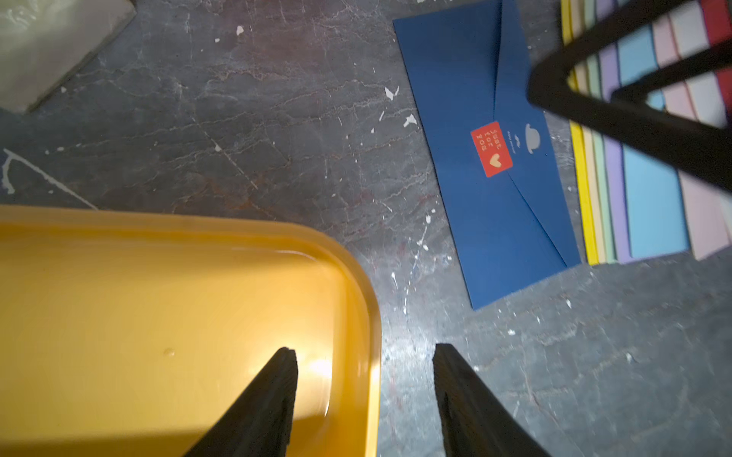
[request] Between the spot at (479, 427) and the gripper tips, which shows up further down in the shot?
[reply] the spot at (479, 427)
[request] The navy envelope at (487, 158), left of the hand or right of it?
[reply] right
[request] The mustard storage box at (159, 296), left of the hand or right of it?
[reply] left
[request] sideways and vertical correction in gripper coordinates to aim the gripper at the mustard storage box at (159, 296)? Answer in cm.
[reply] left by 13.2 cm and down by 2.8 cm
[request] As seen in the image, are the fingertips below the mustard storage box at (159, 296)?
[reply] yes
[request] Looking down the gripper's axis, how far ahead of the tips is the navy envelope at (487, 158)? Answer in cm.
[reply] roughly 14.2 cm
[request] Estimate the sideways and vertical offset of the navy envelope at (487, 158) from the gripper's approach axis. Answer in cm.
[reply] right by 9.8 cm and up by 3.5 cm
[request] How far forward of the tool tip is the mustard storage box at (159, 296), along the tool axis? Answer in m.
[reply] roughly 0.063 m
